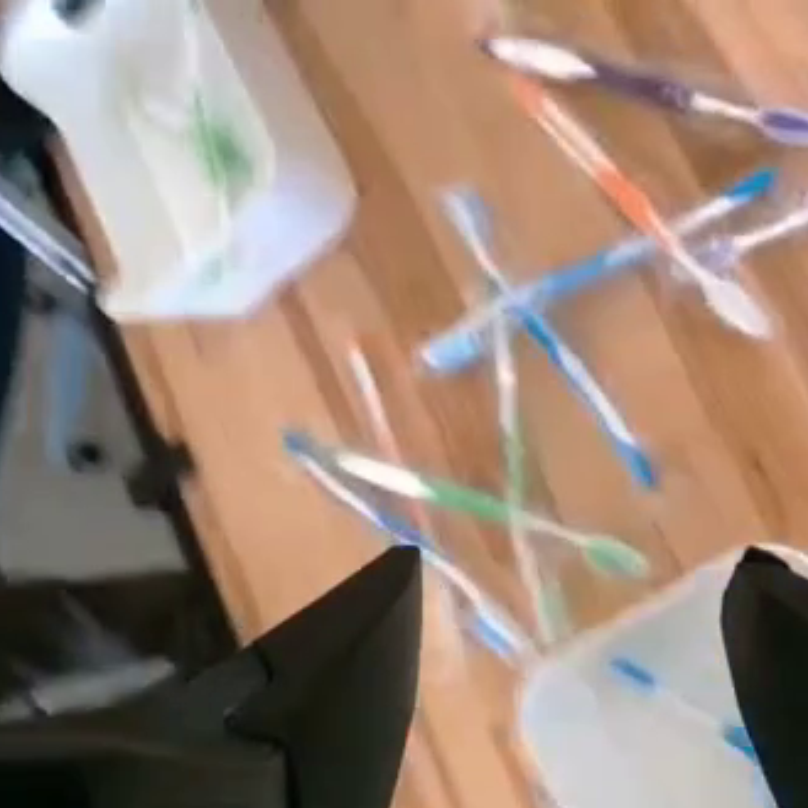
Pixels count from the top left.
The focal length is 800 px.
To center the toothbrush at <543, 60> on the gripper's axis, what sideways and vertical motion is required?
right: 11 mm, up: 96 mm
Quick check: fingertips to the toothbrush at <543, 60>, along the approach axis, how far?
340 mm
